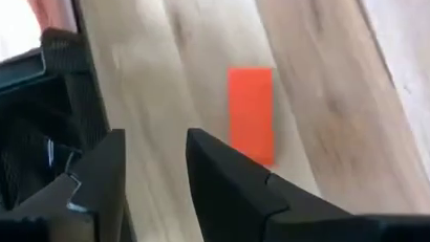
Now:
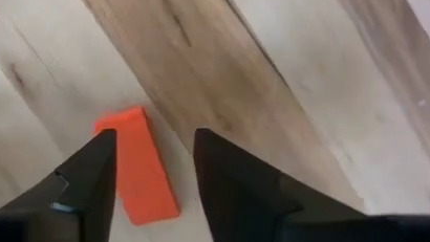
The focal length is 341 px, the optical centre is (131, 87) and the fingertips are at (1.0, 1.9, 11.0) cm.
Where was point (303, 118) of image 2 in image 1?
[401, 114]
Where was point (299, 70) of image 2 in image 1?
[405, 76]
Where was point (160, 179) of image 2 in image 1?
[266, 129]
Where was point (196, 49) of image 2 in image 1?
[325, 38]
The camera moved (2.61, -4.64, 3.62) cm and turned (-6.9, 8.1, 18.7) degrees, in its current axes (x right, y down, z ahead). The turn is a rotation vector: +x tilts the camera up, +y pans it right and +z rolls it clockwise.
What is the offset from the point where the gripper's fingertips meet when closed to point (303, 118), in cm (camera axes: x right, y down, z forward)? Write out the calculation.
In image 1: (401, 114)
Lens distortion: small
Without the rotation = (401, 114) rotated by (6.9, -8.1, -18.7) degrees = (322, -1)
Disparity in y = -1 - 118 = -119 px
Pixels from centre = -1 - 87 = -88 px
Depth = (focal length * move down - pixels from centre * move ahead) / disparity = (341 * (-4.64) - (-88) * 3.62) / (-119) = (-1582.24 - (-318.56)) / (-119) = -1263.68 / (-119) = 10.6 cm
Right of the camera = (x - centre x) * depth / focal length = (303 - 131) * 10.6 / 341 = 5.3 cm
Down from the camera = (y - centre y) * depth / focal length = (118 - 87) * 10.6 / 341 = 1.0 cm
Offset = (right, down, depth) - fingertips = (5.3, 1.0, 10.6) - (1.0, 1.9, 11.0) = (4.3, -0.9, -0.4) cm
Between the fingers? maybe
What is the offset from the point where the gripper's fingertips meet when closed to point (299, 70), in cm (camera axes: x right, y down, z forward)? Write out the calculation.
In image 1: (405, 76)
Lens distortion: small
Without the rotation = (405, 76) rotated by (6.9, -8.1, -18.7) degrees = (317, -36)
Disparity in y = -36 - 70 = -106 px
Pixels from centre = -36 - 87 = -123 px
Depth = (focal length * move down - pixels from centre * move ahead) / disparity = (341 * (-4.64) - (-123) * 3.62) / (-106) = (-1582.24 - (-445.26)) / (-106) = -1136.98 / (-106) = 10.7 cm
Right of the camera = (x - centre x) * depth / focal length = (299 - 131) * 10.7 / 341 = 5.3 cm
Down from the camera = (y - centre y) * depth / focal length = (70 - 87) * 10.7 / 341 = -0.5 cm
Offset = (right, down, depth) - fingertips = (5.3, -0.5, 10.7) - (1.0, 1.9, 11.0) = (4.3, -2.4, -0.3) cm
Between the fingers? no
